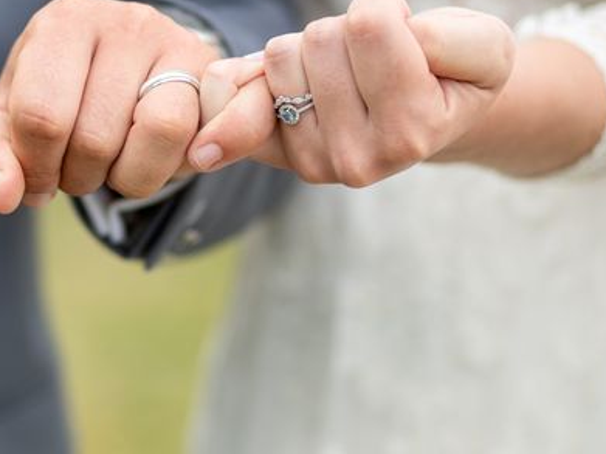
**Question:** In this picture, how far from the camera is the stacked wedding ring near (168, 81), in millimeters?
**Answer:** The camera is 844mm from the stacked wedding ring near (168, 81).

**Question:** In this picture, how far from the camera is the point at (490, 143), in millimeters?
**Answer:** The camera is 917mm from the point at (490, 143).

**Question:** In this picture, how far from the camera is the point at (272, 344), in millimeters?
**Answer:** The camera is 1235mm from the point at (272, 344).

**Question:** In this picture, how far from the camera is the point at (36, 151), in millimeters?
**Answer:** The camera is 831mm from the point at (36, 151).

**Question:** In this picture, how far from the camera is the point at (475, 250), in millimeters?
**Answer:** The camera is 1169mm from the point at (475, 250).

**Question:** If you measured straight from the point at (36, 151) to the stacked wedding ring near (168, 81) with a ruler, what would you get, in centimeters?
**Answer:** Somewhere around 6.1cm.

